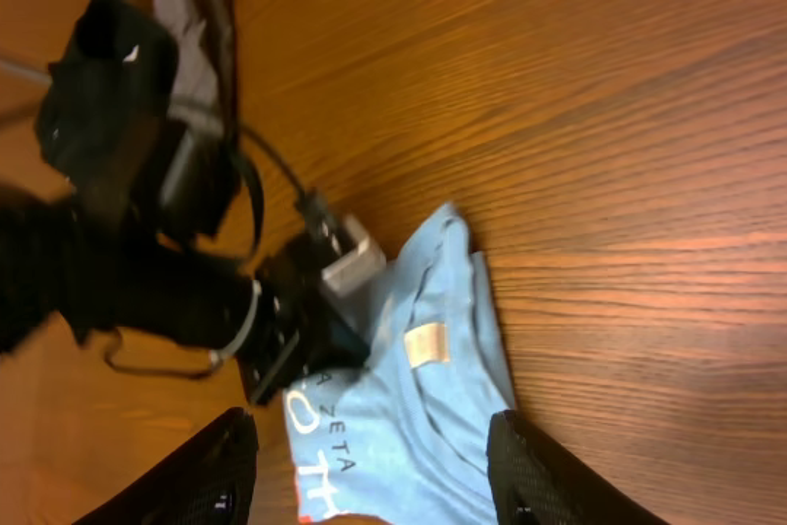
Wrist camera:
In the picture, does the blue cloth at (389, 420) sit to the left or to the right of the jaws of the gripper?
right
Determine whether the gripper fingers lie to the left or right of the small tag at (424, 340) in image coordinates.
left
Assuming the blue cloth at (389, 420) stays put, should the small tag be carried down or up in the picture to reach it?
down
